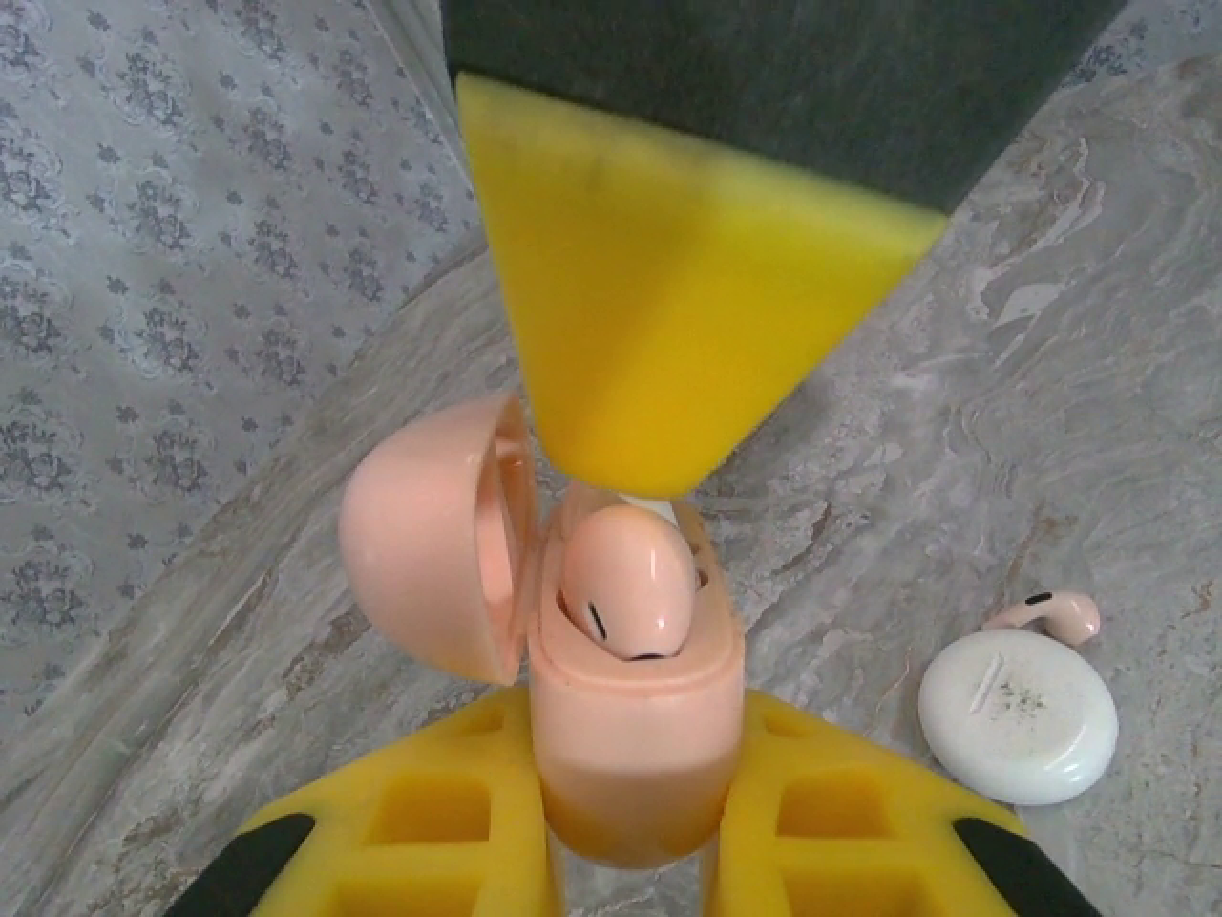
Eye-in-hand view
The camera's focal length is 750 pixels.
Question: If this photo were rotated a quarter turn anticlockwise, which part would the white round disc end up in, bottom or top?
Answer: top

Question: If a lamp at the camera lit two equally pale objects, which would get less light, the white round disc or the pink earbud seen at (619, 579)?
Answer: the white round disc

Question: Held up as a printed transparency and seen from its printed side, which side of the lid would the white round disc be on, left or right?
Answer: right

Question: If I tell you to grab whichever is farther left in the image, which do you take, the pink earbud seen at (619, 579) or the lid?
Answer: the lid

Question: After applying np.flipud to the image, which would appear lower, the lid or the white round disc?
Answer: the lid

